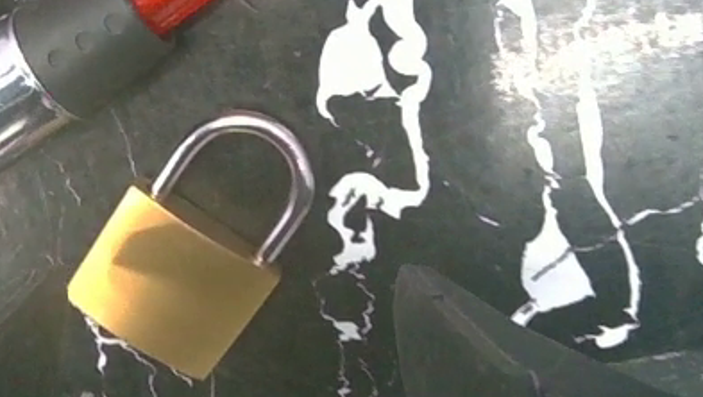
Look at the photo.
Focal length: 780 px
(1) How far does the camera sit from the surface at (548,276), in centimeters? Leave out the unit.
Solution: 17.2
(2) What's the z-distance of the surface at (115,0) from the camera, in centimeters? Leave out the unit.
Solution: 13.0
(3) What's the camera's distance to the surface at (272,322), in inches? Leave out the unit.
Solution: 6.9
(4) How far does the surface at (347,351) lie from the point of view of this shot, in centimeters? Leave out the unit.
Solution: 17.9
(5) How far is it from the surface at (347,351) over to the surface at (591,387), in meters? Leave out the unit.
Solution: 0.094
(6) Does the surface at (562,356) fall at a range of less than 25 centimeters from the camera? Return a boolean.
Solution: true
